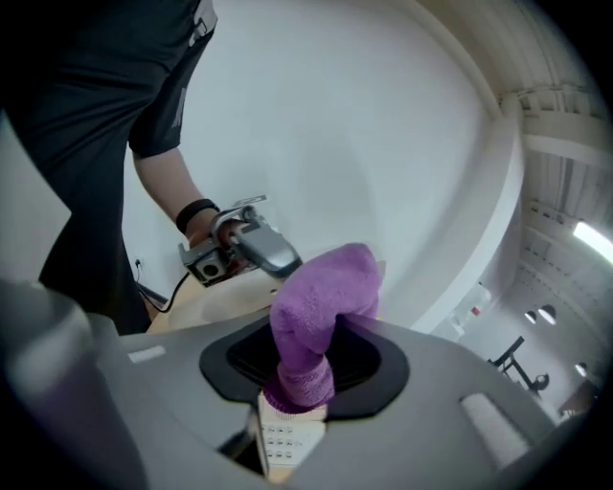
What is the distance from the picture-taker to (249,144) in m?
0.518

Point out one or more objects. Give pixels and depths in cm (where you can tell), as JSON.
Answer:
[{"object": "purple cloth", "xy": [322, 306], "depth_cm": 8.2}, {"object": "keypad", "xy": [285, 447]}]

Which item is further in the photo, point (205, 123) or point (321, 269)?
point (205, 123)

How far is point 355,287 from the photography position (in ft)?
0.309

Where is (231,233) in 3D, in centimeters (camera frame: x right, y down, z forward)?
(-9.3, -0.9, 16.3)

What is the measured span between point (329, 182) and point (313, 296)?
2.077 feet

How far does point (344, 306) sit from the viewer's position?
0.291 feet

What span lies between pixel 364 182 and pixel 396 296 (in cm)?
93.3

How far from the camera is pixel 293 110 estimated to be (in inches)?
18.92

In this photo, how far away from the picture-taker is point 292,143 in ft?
1.771

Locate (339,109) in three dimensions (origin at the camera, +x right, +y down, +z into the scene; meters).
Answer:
(0.139, -0.577, 0.493)

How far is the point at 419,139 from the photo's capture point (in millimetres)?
563

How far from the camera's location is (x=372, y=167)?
61.8 cm

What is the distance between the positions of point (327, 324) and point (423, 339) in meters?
0.054

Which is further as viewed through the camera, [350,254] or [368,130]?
[368,130]

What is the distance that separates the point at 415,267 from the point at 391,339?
116.4 centimetres

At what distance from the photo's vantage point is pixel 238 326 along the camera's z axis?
2.83 inches

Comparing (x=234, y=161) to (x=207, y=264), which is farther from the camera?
(x=234, y=161)
